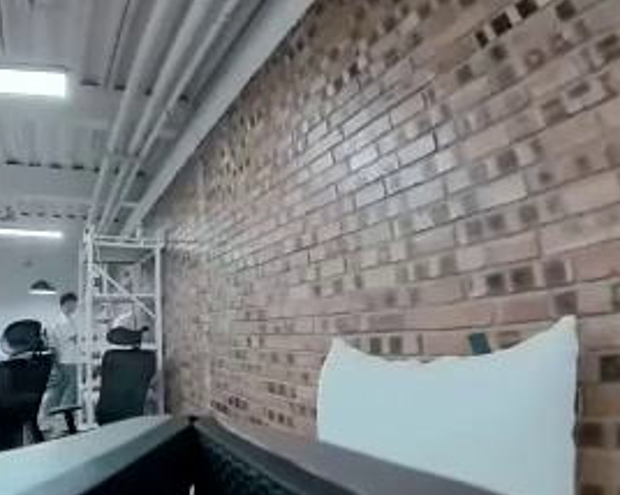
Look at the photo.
> Locate a cushion with one point.
[456, 417]
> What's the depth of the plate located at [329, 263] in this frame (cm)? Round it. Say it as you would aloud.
plate not found
> is the camera less than 260 centimetres away from point [109, 211]
(yes/no)
no
